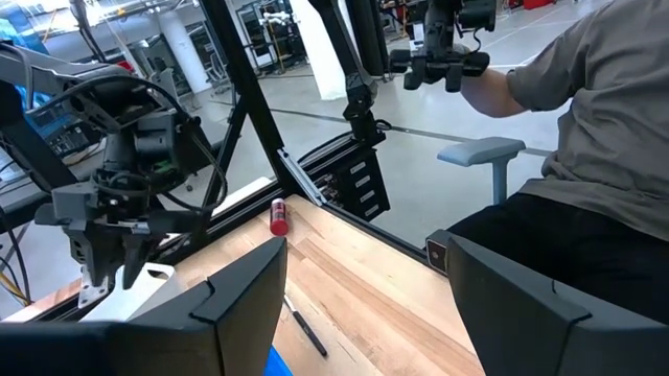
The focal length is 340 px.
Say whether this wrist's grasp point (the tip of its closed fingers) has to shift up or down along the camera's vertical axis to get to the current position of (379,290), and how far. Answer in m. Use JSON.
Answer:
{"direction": "down", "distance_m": 0.110}

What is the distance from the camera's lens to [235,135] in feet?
2.197

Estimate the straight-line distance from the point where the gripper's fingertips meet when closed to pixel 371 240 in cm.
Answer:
43.1

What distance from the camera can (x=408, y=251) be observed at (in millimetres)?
485

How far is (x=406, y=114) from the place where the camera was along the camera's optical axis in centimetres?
340.2

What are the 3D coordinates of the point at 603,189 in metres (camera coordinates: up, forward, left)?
(0.003, 0.602, -0.478)

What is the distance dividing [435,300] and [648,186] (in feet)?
1.454

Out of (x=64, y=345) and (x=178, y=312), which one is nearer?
(x=64, y=345)

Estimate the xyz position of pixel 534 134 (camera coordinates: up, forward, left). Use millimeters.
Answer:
(390, 2297, -1347)

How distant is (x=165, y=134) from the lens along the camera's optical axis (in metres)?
0.399

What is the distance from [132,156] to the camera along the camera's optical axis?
1.339 feet

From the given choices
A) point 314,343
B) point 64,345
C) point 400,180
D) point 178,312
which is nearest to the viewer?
point 64,345

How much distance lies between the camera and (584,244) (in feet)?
1.936

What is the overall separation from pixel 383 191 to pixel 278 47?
16.842ft

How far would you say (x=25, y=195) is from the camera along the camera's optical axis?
927 mm

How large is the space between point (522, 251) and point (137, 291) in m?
0.676

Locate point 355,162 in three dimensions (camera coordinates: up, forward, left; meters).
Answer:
(0.070, 0.827, -0.045)

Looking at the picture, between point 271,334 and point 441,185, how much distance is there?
83.39 inches

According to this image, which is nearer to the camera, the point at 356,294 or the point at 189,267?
the point at 356,294

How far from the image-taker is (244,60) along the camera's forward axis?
63.3cm

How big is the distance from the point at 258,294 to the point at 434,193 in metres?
2.056

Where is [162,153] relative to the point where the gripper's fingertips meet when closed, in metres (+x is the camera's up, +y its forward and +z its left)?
(0.064, 0.290, 0.218)

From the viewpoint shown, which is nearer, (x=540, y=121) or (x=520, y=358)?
(x=520, y=358)

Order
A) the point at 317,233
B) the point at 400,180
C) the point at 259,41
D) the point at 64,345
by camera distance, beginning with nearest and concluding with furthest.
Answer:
1. the point at 64,345
2. the point at 317,233
3. the point at 400,180
4. the point at 259,41

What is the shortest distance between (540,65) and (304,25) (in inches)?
154.11

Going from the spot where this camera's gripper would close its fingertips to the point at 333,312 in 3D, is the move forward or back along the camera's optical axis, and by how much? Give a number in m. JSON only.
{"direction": "forward", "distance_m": 0.321}

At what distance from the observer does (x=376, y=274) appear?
0.466 meters
